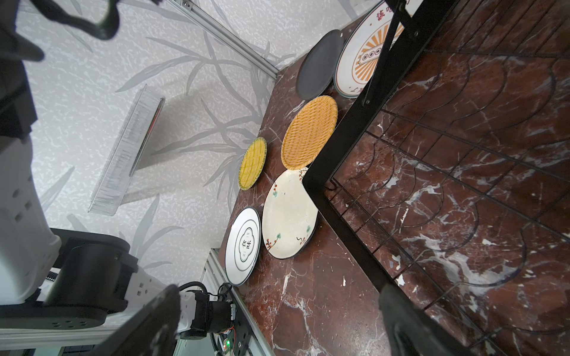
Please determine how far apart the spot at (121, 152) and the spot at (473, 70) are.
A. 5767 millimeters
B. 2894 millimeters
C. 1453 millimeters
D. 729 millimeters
D

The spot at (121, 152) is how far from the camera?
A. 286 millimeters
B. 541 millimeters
B

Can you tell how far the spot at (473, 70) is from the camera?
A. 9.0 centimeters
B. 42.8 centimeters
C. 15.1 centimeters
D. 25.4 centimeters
D

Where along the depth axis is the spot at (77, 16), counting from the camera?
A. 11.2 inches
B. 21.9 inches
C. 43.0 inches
B

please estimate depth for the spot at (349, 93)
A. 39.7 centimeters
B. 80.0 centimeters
A

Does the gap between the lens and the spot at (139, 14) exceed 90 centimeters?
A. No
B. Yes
A

